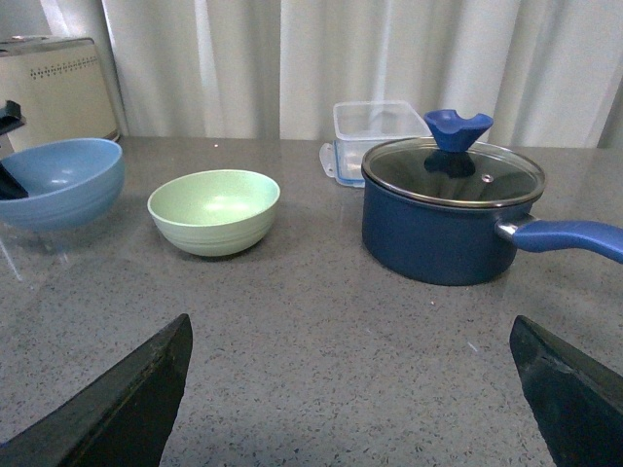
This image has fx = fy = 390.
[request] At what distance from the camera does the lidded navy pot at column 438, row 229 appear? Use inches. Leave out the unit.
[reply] 12.8
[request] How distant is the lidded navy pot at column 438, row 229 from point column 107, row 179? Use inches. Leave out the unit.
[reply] 12.4
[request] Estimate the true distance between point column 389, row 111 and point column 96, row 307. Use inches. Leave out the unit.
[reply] 22.5
